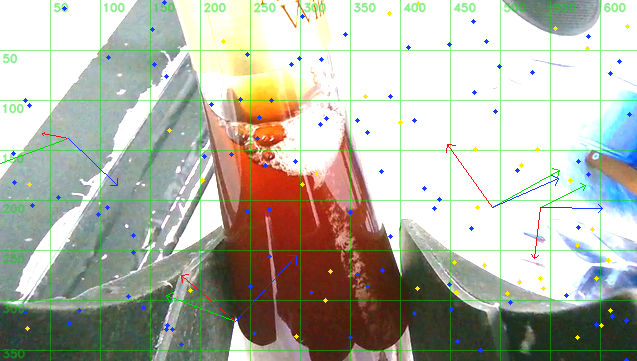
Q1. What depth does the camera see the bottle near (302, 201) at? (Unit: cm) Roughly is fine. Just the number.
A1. 10

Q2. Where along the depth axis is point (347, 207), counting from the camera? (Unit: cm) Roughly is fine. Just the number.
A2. 10

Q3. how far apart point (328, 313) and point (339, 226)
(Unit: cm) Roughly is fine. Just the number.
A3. 3

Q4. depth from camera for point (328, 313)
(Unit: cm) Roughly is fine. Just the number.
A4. 11

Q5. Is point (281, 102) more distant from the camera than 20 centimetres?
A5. no

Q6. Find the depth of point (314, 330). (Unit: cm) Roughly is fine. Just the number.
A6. 11

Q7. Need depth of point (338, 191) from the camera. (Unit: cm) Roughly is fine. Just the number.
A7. 10

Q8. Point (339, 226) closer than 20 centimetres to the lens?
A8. yes

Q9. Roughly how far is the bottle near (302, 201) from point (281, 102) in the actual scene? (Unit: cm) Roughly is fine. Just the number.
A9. 3

